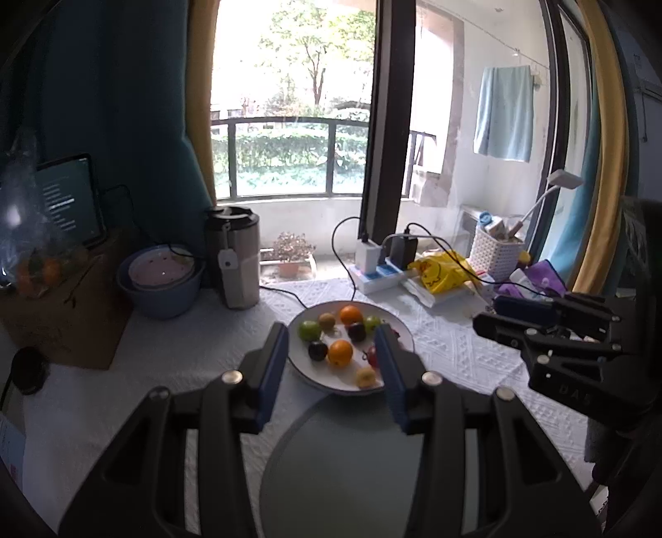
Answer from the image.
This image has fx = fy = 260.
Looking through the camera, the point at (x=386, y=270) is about 0.507 m away.
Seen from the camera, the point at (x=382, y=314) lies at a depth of 0.389 m.
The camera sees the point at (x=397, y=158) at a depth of 0.504 m.
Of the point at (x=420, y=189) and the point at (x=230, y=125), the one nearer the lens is the point at (x=230, y=125).
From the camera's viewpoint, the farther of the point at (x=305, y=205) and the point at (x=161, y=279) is the point at (x=305, y=205).
